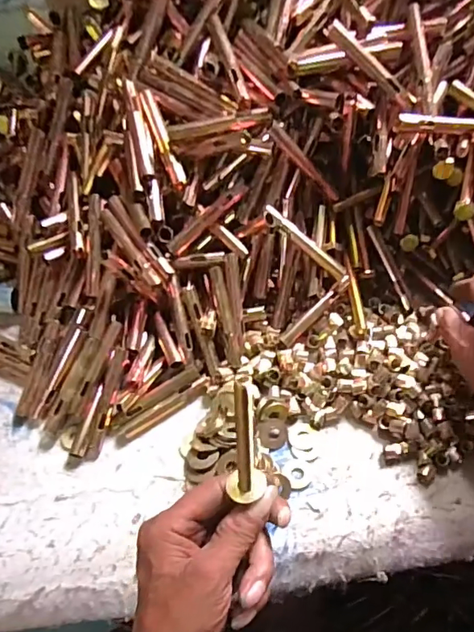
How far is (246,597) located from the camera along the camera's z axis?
0.883 feet

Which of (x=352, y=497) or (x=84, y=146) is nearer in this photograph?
(x=352, y=497)

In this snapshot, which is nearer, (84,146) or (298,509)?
(298,509)

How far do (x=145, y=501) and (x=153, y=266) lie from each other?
189 millimetres

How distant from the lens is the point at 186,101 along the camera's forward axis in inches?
18.83

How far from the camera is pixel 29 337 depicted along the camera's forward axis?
0.473 metres

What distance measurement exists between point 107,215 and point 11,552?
0.276 meters

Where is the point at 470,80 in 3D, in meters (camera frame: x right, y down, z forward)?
(0.193, -0.181, 0.439)

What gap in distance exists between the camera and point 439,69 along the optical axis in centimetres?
44.7

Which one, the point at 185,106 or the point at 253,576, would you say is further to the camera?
the point at 185,106

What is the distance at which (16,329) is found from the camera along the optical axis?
49.0cm

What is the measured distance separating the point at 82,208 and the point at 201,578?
33.7cm

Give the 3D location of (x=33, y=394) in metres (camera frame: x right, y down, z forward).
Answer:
(-0.164, 0.073, 0.438)

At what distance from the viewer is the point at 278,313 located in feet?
1.524

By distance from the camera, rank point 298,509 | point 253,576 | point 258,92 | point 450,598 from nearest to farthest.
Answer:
point 253,576 < point 298,509 < point 258,92 < point 450,598

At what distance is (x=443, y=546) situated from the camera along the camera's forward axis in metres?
0.340

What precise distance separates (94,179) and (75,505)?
0.276m

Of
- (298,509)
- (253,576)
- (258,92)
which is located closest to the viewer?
(253,576)

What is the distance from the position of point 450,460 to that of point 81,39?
0.504m

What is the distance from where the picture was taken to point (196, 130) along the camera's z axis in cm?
46.0

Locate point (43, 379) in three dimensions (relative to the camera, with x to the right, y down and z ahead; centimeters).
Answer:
(-15.6, 6.1, 44.1)

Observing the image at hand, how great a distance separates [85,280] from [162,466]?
6.71 inches

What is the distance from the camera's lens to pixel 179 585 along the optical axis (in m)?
0.256
